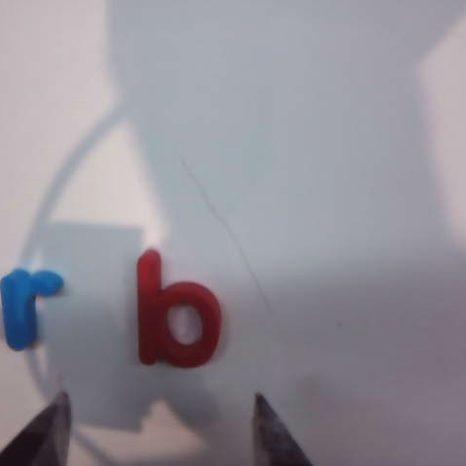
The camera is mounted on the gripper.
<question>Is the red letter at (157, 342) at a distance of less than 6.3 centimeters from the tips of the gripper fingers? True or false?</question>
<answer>True.</answer>
